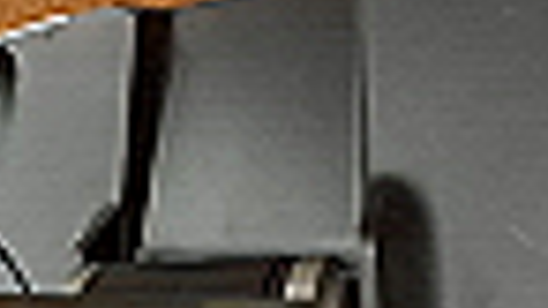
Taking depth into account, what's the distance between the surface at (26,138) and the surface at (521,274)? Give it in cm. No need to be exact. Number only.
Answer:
40
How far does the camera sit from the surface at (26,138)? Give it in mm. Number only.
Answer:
565
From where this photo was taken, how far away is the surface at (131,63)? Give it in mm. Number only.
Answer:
550
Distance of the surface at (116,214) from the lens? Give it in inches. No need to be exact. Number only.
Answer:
20
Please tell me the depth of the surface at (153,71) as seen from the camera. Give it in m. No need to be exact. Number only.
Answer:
0.57
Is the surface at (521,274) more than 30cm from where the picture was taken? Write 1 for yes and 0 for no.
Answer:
1
